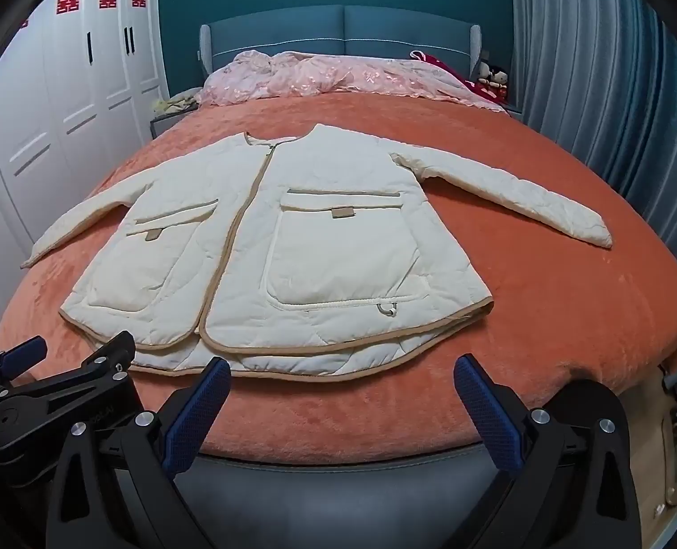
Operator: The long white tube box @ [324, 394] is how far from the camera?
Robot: I can't tell, because I don't see any long white tube box.
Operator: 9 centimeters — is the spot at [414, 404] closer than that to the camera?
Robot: nope
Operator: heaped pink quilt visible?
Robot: yep
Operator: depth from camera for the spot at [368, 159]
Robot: The image puts the spot at [368, 159] at a depth of 45.2 centimeters.
